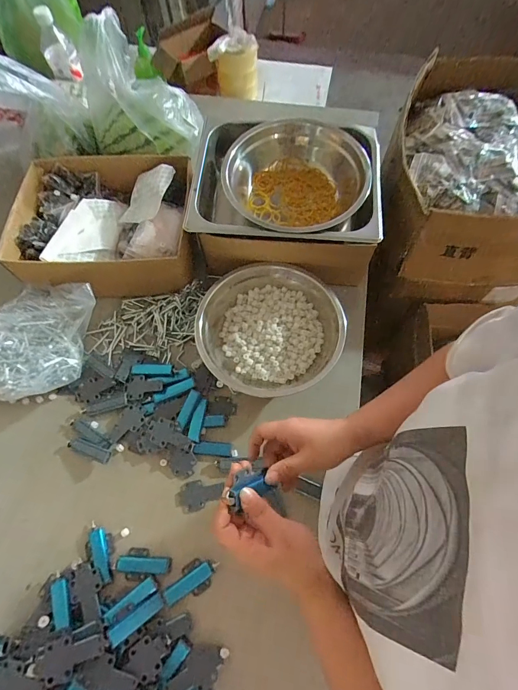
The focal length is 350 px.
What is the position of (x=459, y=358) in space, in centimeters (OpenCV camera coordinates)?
(22.7, 1.5, 39.4)

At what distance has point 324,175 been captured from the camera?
0.674 m

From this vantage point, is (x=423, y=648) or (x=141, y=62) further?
(x=141, y=62)

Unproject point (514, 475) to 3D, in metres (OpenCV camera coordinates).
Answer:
(0.174, 0.089, 0.236)

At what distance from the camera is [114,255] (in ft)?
2.230

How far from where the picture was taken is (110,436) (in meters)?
0.589

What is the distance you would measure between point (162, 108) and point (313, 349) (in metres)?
0.529

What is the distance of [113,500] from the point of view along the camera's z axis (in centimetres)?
55.9

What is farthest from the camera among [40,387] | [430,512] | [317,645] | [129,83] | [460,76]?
[460,76]

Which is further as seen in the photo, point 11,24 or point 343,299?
point 11,24

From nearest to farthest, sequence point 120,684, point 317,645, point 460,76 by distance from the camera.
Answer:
point 317,645, point 120,684, point 460,76

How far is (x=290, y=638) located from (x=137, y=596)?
0.224m

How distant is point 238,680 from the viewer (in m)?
0.466

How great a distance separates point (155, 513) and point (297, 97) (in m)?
1.206

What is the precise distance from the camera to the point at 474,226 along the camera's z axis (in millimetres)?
580

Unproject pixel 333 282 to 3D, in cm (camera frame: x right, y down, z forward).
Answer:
(14.5, -12.3, 67.7)

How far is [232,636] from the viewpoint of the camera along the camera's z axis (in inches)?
19.17

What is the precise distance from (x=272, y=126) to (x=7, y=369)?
62.1cm

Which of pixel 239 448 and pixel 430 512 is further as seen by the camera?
pixel 239 448

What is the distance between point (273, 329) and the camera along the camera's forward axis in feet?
2.091

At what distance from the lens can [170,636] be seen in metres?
0.476

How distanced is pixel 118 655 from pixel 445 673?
433 millimetres

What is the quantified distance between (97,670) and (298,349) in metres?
0.525
